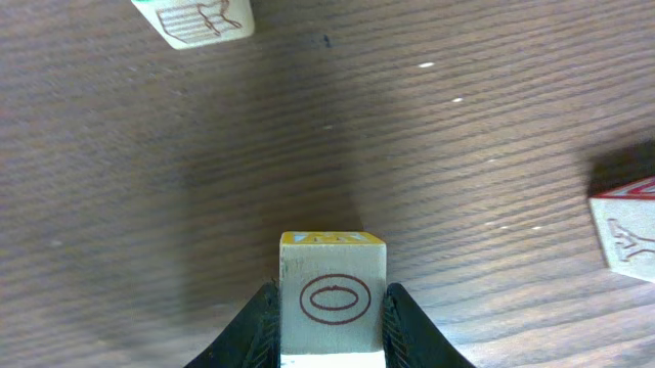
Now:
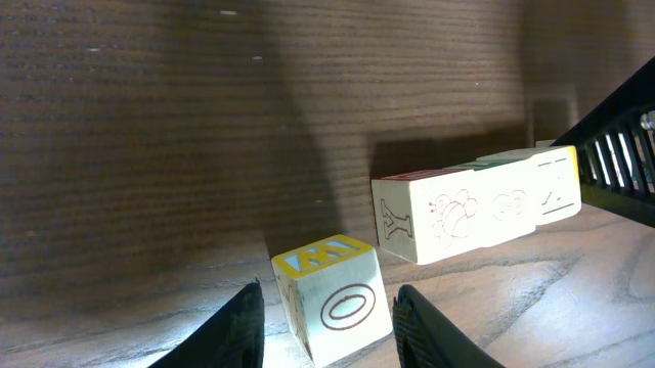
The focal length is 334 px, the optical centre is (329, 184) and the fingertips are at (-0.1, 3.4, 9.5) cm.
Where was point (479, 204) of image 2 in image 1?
out of view
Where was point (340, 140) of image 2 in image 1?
[548, 162]
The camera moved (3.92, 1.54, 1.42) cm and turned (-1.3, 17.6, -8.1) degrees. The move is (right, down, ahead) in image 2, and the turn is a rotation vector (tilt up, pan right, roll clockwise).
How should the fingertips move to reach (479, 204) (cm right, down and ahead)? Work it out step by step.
Match in image 1: out of view, so can't triangulate
Depth: about 12.6 cm
Right of the camera = (x - centre x) * depth / focal length = (479 - 329) * 12.6 / 334 = 5.7 cm
Down from the camera = (y - centre y) * depth / focal length = (204 - 184) * 12.6 / 334 = 0.8 cm
Offset = (right, down, depth) - fingertips = (5.7, 0.8, 12.6) - (-0.1, 3.4, 9.5) = (5.8, -2.6, 3.1) cm
Between the fingers? no
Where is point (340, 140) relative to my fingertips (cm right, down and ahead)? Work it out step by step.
Match in image 1: (548, 162)
Lens distortion: small
With the camera's turn undone = (548, 162) rotated by (1.3, -17.6, 8.1) degrees = (424, 178)
Parallax in x = 424 - 340 = 84 px
Pixels from centre = 424 - 329 = 95 px
Depth = (focal length * move right - pixels from centre * move ahead) / parallax = (334 * 3.92 - 95 * 1.42) / 84 = (1309.28 - 134.9) / 84 = 1174.38 / 84 = 14.0 cm
Right of the camera = (x - centre x) * depth / focal length = (340 - 329) * 14.0 / 334 = 0.5 cm
Down from the camera = (y - centre y) * depth / focal length = (140 - 184) * 14.0 / 334 = -1.8 cm
Offset = (right, down, depth) - fingertips = (0.5, -1.8, 14.0) - (-0.1, 3.4, 9.5) = (0.6, -5.2, 4.5) cm
Between the fingers? no
